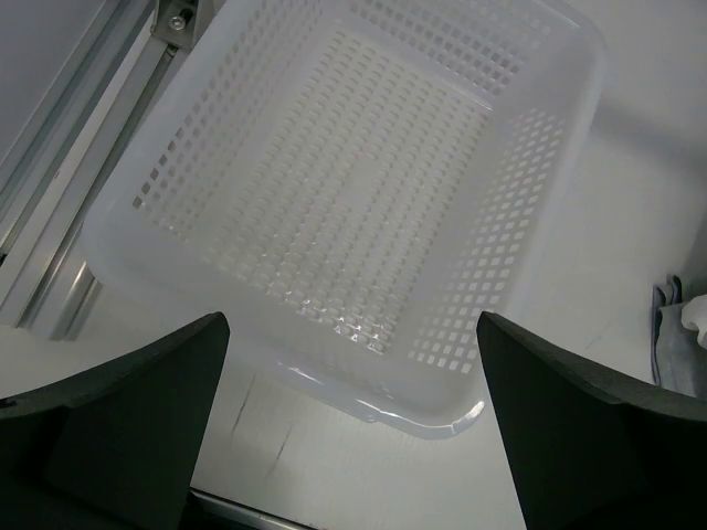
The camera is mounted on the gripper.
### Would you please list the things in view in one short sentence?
There is a white plastic basket, a pale tabletop, metal rails, grey fabric-like material and two dark gripper fingers.

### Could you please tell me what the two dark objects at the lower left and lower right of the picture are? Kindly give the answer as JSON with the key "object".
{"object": "gripper fingers"}

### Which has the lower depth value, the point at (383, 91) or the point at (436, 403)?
The point at (436, 403) is closest.

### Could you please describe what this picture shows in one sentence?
A white perforated plastic basket sits empty on a pale surface, seen from above between two dark gripper fingers, with metal rails at the upper left and some grey fabric-like material at the right edge.

